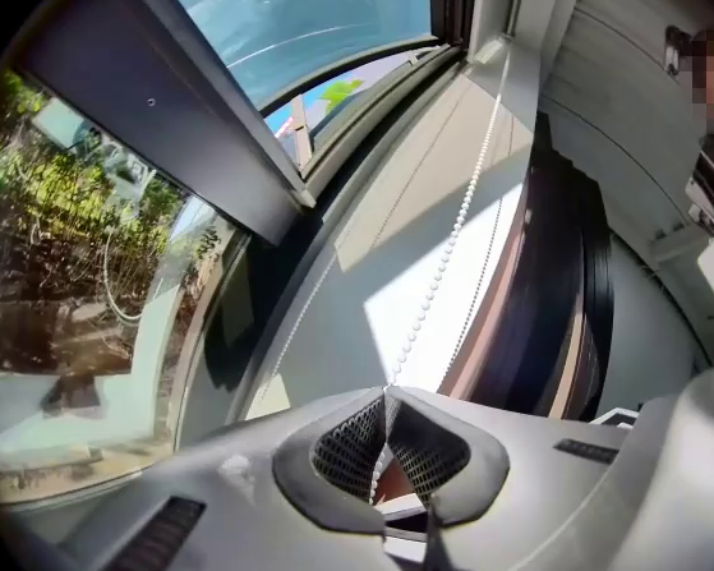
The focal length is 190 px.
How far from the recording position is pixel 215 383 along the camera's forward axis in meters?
0.277

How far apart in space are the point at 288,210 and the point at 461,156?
0.314m

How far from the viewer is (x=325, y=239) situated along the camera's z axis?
300 mm

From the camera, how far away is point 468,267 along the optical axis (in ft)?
0.794

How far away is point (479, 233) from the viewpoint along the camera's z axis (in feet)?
0.815

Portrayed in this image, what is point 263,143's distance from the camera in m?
0.169

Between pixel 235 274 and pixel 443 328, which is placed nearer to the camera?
pixel 443 328

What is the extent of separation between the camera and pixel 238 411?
0.894 ft

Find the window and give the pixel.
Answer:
(339, 26)

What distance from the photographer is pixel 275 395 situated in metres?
0.273

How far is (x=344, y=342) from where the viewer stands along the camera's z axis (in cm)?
26.4

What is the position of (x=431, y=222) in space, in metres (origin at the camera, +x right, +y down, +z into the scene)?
(0.110, -0.096, 0.271)

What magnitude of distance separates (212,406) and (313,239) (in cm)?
34.2

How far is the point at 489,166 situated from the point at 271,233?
0.380m

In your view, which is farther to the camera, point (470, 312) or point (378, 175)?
point (378, 175)

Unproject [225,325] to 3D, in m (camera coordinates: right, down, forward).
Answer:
(-0.221, 0.064, 0.292)

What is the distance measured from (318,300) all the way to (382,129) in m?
0.324
